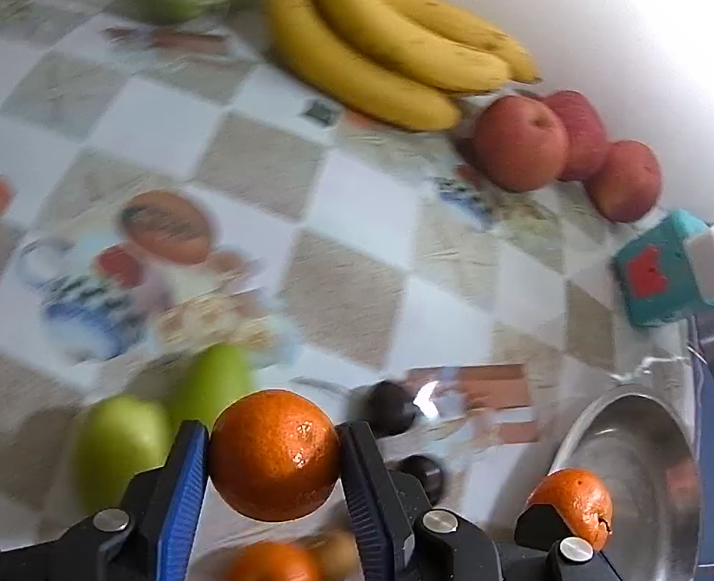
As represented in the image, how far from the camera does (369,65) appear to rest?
289 millimetres

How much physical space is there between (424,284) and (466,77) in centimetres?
14.9

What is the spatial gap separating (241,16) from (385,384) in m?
0.295

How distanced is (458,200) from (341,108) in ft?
0.333

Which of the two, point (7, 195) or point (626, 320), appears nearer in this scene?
point (7, 195)

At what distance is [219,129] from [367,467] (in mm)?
224

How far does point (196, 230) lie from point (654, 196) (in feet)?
1.304

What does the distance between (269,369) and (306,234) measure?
0.257ft

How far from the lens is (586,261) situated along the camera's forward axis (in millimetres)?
358

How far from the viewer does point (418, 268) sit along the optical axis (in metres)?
0.275

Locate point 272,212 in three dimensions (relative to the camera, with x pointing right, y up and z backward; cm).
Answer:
(-4.6, 4.3, -24.9)

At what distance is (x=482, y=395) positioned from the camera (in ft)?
0.863

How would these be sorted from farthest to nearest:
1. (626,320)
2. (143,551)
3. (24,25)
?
(626,320), (24,25), (143,551)

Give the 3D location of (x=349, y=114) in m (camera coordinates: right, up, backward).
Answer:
(-0.002, 0.121, -0.305)

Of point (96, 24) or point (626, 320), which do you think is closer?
point (96, 24)

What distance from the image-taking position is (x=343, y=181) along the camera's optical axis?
0.276 metres

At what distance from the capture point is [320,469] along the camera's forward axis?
112mm

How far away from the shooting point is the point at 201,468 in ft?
0.337

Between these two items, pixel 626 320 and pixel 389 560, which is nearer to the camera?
pixel 389 560

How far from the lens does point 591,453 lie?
28.4 cm

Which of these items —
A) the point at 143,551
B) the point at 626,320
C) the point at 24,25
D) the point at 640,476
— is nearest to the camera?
the point at 143,551

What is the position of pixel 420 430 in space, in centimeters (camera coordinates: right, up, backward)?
(3.5, -7.3, -23.8)

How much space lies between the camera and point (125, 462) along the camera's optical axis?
145mm
